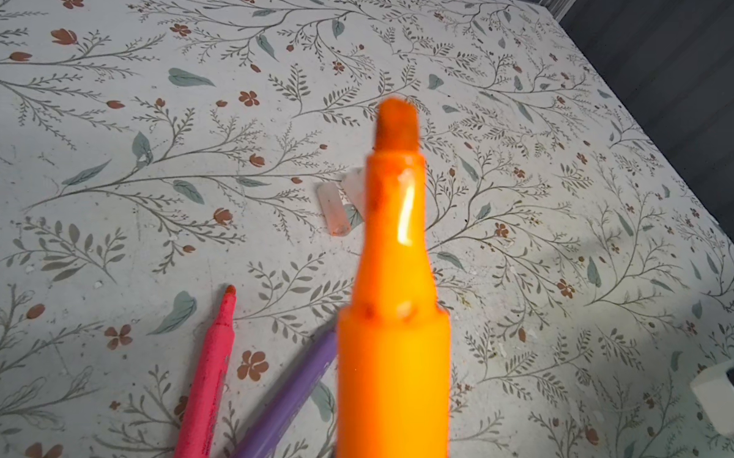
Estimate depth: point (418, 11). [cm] 52.7 cm.
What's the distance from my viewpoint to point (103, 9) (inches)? 12.8 in.
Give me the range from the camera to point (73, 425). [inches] 7.6 in.
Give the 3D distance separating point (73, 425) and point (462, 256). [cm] 26.3 cm.
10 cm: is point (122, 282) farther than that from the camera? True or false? True.
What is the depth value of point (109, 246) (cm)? 23.8 cm.
